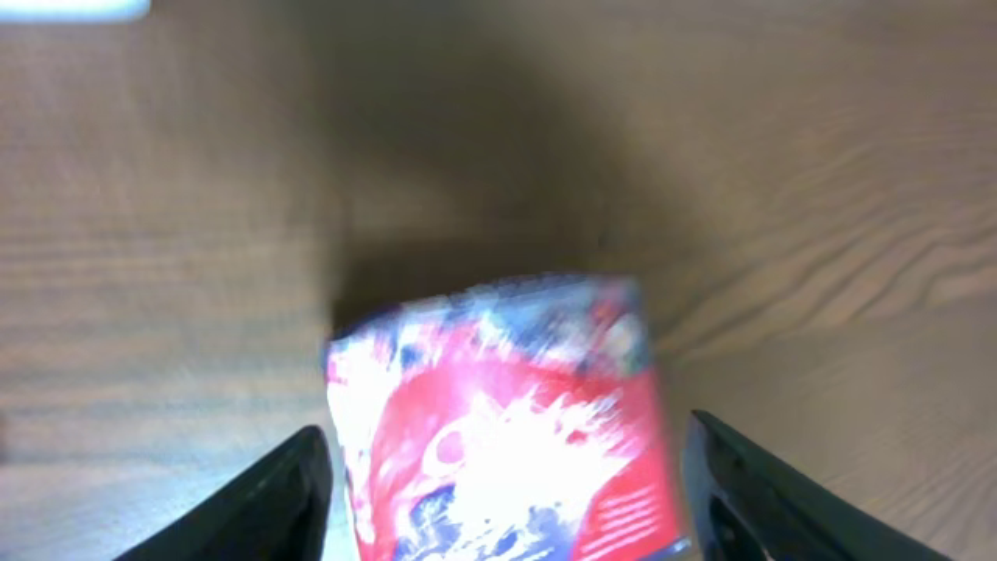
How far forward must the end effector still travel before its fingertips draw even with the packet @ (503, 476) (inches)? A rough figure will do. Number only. 2
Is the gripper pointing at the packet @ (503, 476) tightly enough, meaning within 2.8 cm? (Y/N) N
